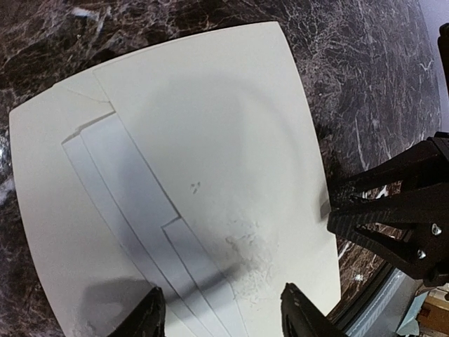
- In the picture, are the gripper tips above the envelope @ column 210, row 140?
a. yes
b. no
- b. no
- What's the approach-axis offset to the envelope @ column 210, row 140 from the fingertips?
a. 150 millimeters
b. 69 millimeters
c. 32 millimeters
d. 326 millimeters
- c. 32 millimeters
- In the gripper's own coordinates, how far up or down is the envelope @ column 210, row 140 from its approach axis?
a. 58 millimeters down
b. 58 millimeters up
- b. 58 millimeters up
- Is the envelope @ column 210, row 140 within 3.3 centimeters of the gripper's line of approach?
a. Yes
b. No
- b. No
